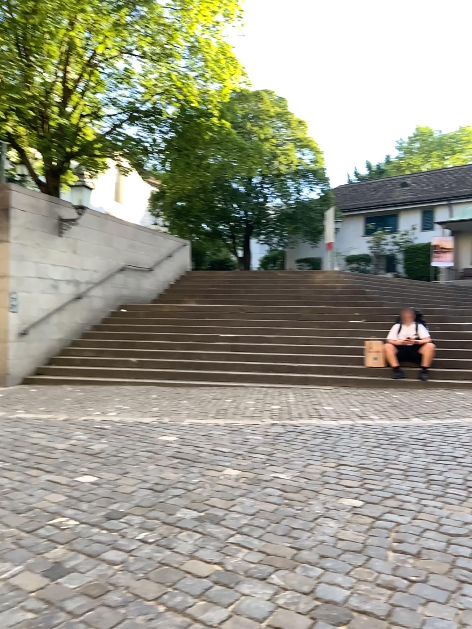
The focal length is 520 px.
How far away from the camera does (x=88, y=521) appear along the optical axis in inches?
124

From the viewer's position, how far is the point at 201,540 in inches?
112

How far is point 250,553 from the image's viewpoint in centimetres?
269

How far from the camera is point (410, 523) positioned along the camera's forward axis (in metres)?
3.04

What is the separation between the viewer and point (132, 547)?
2.79m

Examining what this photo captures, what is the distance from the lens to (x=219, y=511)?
10.7 feet

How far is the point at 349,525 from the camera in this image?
3027 mm

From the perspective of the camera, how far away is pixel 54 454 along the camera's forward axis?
4.73 meters

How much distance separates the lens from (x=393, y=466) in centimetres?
420

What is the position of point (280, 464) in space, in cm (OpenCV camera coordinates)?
(38, 130, 434)

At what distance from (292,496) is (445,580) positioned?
1280 mm

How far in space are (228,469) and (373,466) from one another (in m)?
1.17

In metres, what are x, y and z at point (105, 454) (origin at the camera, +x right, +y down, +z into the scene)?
(-1.16, 1.31, 4.68)

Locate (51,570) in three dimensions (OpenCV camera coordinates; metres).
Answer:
(-0.90, 1.29, 2.57)

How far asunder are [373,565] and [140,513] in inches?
57.0
